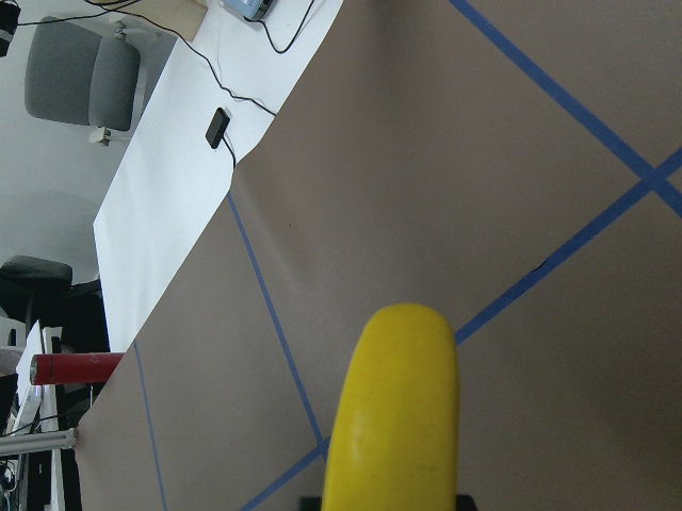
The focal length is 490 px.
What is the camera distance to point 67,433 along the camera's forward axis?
1.134m

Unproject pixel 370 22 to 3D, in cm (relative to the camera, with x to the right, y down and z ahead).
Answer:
(3.2, -25.8, 54.8)

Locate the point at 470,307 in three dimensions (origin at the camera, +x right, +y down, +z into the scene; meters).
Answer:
(0.109, 0.045, 0.417)

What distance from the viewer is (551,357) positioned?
1.187ft

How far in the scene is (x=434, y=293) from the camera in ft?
1.460

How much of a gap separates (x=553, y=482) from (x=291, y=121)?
49.3 cm

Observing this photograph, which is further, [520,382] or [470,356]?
[470,356]

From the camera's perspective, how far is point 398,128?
1.640ft

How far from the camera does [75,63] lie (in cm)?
211.9

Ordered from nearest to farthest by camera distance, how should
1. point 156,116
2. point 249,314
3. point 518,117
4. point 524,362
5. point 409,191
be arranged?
1. point 524,362
2. point 518,117
3. point 409,191
4. point 249,314
5. point 156,116

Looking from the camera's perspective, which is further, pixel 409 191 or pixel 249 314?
pixel 249 314

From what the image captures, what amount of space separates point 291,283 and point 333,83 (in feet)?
0.806

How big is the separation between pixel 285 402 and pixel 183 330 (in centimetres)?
29.0

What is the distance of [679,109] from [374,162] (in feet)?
0.897

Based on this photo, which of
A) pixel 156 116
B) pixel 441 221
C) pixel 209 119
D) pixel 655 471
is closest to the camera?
pixel 655 471

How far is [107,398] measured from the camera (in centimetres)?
103.3

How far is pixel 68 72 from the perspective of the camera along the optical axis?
2.111m

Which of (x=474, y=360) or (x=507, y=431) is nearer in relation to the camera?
(x=507, y=431)

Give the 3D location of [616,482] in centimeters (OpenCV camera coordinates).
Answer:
(18.1, 15.1, 32.2)

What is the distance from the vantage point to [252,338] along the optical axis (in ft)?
2.148

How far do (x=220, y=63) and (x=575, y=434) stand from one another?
98.0 cm

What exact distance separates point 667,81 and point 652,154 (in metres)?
0.049

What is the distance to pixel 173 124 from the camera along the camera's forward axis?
1.196 m
